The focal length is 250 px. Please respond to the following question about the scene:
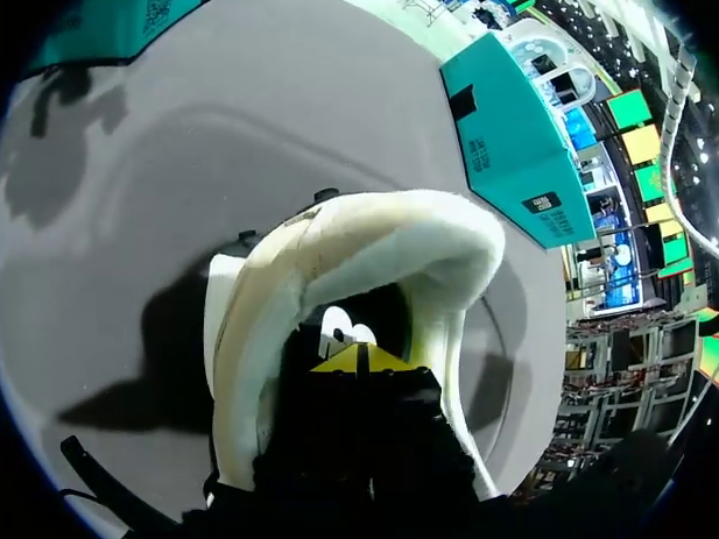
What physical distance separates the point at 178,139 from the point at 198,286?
0.098 metres

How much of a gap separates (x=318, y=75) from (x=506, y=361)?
0.409 meters

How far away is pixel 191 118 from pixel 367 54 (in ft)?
0.799

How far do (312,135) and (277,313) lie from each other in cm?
15.5

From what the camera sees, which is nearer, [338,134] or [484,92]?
[338,134]

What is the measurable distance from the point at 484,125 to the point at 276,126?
0.879 ft

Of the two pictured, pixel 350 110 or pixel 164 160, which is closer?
pixel 164 160

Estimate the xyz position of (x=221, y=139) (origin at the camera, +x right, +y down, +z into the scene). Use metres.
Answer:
(-0.092, -0.085, 0.129)

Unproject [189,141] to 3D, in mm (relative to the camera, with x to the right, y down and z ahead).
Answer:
(-111, -81, 116)

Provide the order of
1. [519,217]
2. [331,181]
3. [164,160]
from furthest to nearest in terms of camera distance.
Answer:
[519,217]
[331,181]
[164,160]

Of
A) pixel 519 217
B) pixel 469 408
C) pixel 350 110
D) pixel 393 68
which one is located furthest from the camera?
pixel 519 217

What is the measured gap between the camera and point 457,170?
27.4 cm

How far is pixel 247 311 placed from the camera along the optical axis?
6.4 centimetres

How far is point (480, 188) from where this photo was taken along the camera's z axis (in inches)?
10.71

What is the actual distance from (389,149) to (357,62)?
133 mm

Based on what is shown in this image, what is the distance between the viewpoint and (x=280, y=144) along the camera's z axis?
15.2cm

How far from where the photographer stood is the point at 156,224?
103mm

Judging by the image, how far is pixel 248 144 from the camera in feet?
0.456

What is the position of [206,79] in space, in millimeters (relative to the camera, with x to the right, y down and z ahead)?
(-121, -145, 121)

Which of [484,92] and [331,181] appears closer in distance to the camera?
[331,181]

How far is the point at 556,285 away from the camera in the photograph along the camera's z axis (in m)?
0.500

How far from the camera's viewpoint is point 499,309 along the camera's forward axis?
28.0cm

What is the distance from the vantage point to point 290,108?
6.30 inches
